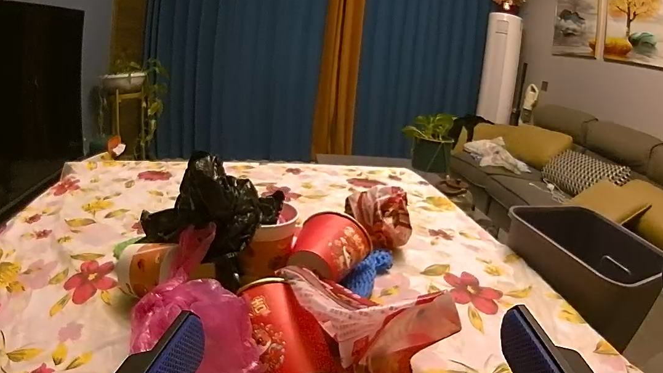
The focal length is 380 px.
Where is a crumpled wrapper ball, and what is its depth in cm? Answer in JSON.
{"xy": [379, 213], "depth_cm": 45.9}
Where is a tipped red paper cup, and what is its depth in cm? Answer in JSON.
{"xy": [290, 348], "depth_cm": 22.7}
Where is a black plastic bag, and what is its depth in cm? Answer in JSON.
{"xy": [215, 201], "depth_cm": 27.4}
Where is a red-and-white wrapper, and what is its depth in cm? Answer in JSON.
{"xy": [394, 323], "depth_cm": 22.1}
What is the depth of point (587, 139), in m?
2.348
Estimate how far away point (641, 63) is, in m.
1.925
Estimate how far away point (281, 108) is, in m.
3.342
